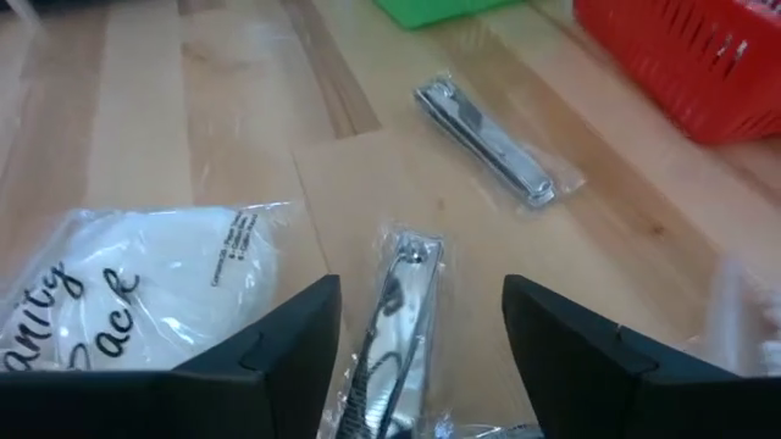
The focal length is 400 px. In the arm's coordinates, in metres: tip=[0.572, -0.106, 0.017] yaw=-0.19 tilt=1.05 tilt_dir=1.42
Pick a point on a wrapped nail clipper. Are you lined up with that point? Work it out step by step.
Wrapped nail clipper: pixel (397, 329)
Where the gripper would land, going straight down: (429, 323)
Offset right in the image: about -0.011 m
Offset up in the image: about -0.002 m
Image right, in the arm's axes = (cos(yaw), sin(yaw)) = (cos(-0.19), sin(-0.19)) = (0.982, -0.189)
Image up, in the arm's axes = (-sin(yaw), cos(yaw)) = (0.189, 0.982)
Move = offset right * image right + offset up * image up = -0.011 * (0.982, -0.189) + (-0.002) * (0.189, 0.982) = (-0.011, 0.000) m
Goal = tip + move = (0.572, -0.106) + (-0.011, 0.000) = (0.561, -0.106) m
Length of the move = sqrt((-0.011)^2 + 0.000^2) = 0.011 m
Lined up (within 0.02 m)? 0.011 < 0.02, so yes
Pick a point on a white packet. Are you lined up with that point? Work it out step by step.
White packet: pixel (136, 283)
Where the gripper would land, going straight down: (429, 323)
Offset right in the image: about -0.087 m
Offset up in the image: about 0.006 m
Image right, in the arm's axes = (cos(yaw), sin(yaw)) = (cos(-0.19), sin(-0.19)) = (0.982, -0.189)
Image up, in the arm's axes = (-sin(yaw), cos(yaw)) = (0.189, 0.982)
Move = offset right * image right + offset up * image up = -0.087 * (0.982, -0.189) + 0.006 * (0.189, 0.982) = (-0.084, 0.022) m
Goal = tip + move = (0.572, -0.106) + (-0.084, 0.022) = (0.488, -0.084) m
Length of the move = sqrt((-0.084)^2 + 0.022^2) = 0.087 m
Lined up (within 0.02 m)? 0.087 >= 0.02, so no
